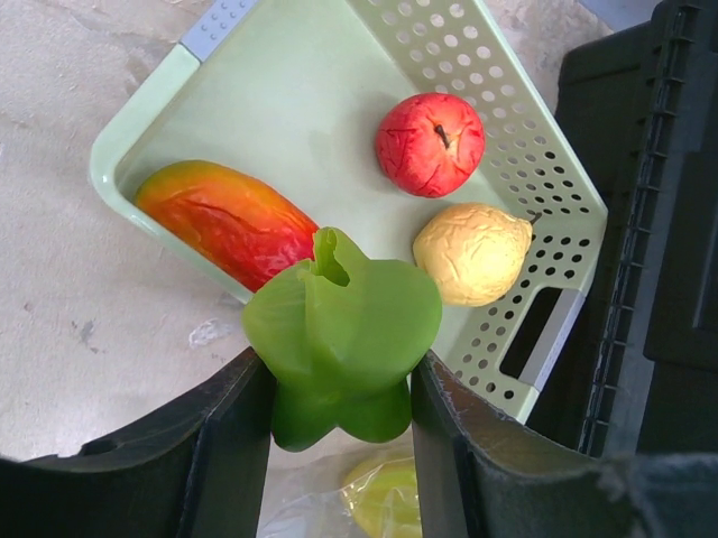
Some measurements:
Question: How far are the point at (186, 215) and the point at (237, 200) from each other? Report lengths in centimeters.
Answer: roughly 2.5cm

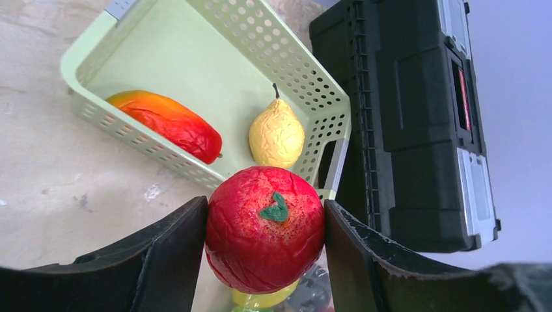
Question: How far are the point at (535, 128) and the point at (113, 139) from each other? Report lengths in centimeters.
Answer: roughly 70.8cm

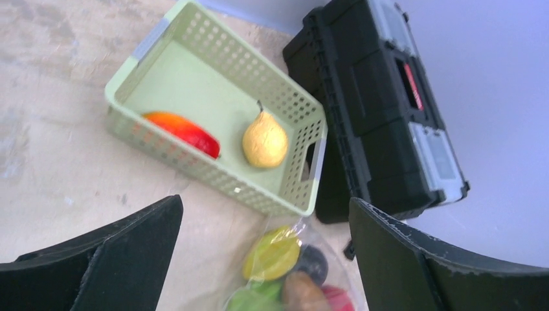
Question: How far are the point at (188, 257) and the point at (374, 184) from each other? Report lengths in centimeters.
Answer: roughly 28.3cm

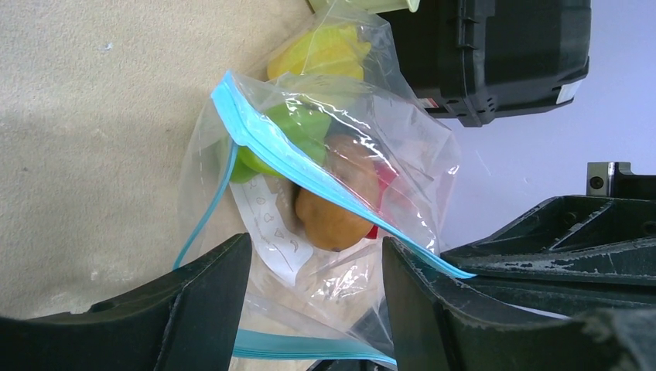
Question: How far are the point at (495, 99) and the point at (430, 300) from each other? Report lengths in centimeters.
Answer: roughly 36.0cm

